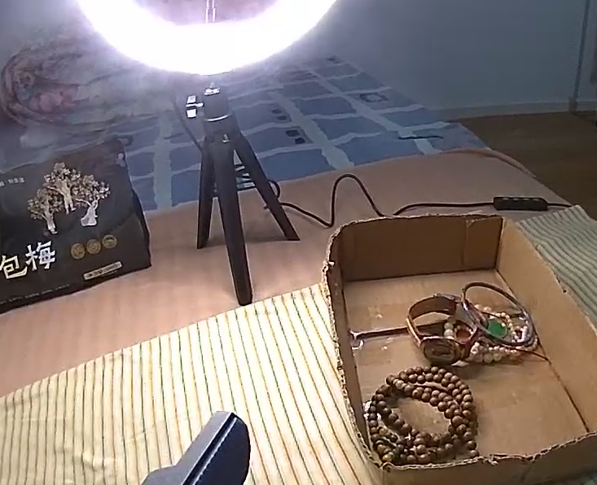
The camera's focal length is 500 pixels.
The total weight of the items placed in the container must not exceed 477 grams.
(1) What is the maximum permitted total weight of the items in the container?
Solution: 477 grams
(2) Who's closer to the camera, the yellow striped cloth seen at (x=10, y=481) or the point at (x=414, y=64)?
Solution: That would be the yellow striped cloth seen at (x=10, y=481).
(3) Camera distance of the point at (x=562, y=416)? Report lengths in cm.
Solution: It's 30.2 cm away.
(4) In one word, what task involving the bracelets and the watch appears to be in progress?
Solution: Organizing
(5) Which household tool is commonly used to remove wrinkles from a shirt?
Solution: A clothes iron
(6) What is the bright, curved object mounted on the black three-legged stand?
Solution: It is a ring light.
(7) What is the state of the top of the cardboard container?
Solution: Open, with no lid
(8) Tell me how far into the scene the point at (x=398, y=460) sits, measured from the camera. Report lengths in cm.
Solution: Roughly 29.4 cm.
